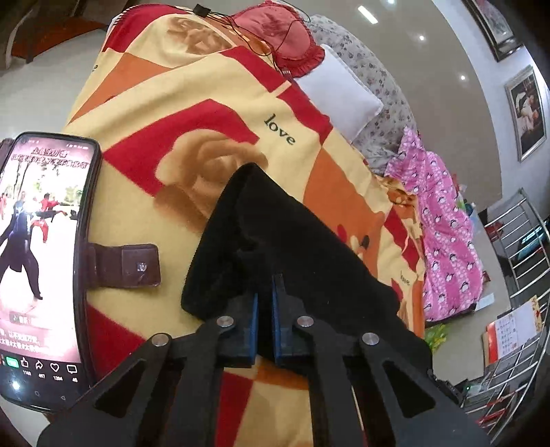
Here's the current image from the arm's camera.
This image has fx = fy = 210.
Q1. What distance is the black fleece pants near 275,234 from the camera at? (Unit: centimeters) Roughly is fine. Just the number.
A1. 15

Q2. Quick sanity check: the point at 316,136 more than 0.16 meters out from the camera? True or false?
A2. True

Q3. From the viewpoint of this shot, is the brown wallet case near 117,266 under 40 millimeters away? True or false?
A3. False

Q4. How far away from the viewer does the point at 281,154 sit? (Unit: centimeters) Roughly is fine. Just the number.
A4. 25

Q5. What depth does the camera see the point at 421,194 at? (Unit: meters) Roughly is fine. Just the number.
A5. 1.05

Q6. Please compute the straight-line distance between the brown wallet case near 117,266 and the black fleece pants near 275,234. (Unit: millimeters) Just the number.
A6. 107

